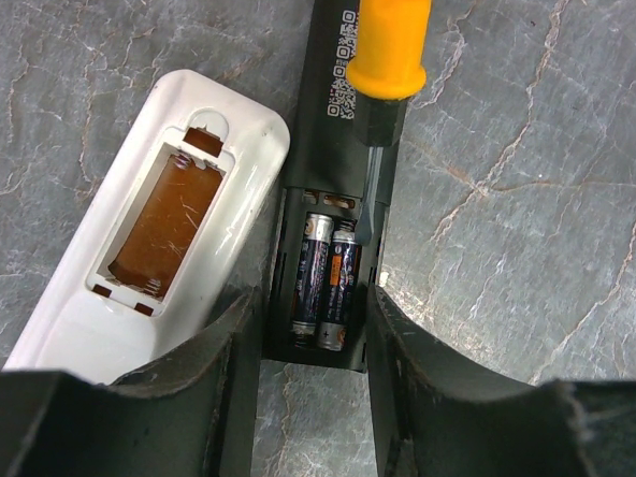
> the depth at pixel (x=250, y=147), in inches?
Roughly 5 in from the viewpoint.
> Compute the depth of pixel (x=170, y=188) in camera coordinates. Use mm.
Roughly 142 mm from the viewpoint.
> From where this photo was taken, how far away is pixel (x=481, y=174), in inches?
Pixel (x=481, y=174) sits about 7 in away.
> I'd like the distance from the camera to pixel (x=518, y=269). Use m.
0.17 m.
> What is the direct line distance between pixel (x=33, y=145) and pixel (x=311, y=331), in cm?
Roughly 12 cm in a straight line.
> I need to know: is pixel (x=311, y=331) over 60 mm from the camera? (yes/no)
yes
